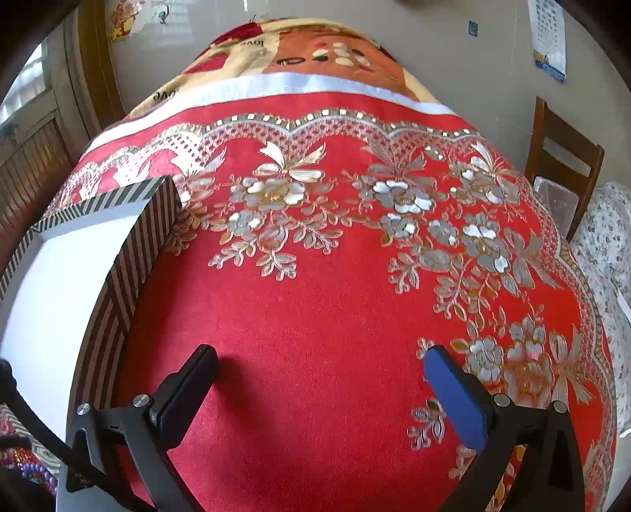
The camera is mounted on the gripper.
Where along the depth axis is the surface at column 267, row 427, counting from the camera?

The surface at column 267, row 427 sits about 3.7 in away.

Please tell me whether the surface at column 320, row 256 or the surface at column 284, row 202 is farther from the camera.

The more distant is the surface at column 284, row 202.

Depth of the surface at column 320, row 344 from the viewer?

Roughly 4.6 in.

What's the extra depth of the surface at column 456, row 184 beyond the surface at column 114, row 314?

I'd say 3.8 in.

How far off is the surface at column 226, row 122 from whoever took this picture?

About 9.0 in from the camera.

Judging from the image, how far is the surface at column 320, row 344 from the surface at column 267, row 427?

About 1.9 in, straight-line.

